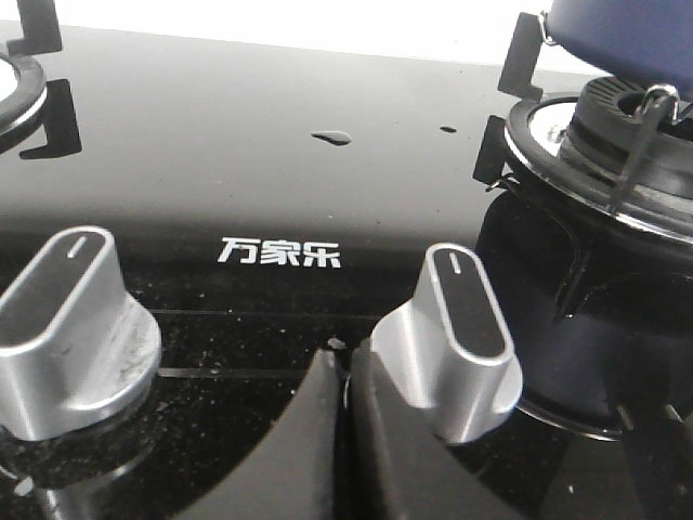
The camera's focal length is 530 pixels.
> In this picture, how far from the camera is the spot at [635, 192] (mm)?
252 millimeters.
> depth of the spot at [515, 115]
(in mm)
322 millimeters.
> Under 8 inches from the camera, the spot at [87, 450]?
Yep.
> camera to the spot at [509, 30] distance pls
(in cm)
52.5 centimeters.
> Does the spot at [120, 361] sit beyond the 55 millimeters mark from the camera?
Yep.
